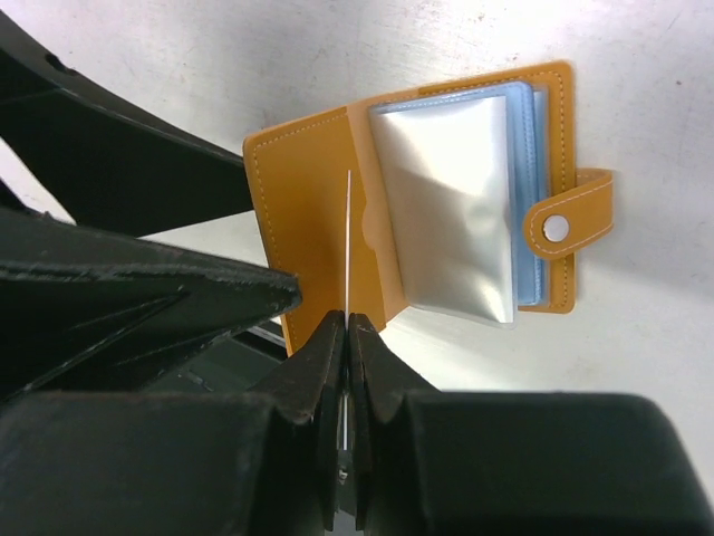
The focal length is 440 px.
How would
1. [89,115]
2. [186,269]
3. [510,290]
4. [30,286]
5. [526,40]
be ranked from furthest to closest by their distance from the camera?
[510,290]
[526,40]
[89,115]
[186,269]
[30,286]

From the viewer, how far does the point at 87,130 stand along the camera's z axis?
0.138m

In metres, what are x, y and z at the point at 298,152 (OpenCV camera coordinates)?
(-0.019, -0.039, 0.151)

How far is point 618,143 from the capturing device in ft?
0.536

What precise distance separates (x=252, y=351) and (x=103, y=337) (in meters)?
0.195

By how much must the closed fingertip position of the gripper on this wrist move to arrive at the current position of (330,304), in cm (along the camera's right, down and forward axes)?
(-0.6, -0.4, 1.9)

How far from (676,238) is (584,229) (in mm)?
42

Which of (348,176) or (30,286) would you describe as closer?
(30,286)

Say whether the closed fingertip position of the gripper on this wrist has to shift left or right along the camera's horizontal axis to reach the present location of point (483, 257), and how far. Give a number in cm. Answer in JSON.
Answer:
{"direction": "right", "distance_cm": 5.7}

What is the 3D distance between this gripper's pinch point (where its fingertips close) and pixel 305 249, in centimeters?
3.0

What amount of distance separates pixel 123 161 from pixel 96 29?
14.4 centimetres

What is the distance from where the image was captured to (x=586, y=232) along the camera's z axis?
0.161m

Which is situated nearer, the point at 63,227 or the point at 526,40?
the point at 63,227

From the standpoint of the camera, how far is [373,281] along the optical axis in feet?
0.631

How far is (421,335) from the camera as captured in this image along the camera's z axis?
24.2 cm

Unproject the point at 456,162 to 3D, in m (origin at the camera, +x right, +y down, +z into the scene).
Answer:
(0.041, -0.042, 0.176)

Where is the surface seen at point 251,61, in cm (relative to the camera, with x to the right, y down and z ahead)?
(-4.9, -9.8, 20.9)

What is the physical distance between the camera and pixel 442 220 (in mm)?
187

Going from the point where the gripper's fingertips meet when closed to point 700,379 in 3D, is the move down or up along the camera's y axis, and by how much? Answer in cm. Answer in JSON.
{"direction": "down", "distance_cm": 3.1}

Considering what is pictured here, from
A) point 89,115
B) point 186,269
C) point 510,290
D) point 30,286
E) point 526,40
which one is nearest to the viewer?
point 30,286

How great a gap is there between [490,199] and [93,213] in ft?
0.496

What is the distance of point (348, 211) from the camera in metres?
0.175

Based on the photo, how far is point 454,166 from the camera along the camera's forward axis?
0.579ft

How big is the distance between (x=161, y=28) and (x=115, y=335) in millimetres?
177

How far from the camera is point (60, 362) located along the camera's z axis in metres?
0.110

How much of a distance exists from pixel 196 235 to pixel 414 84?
16.6cm
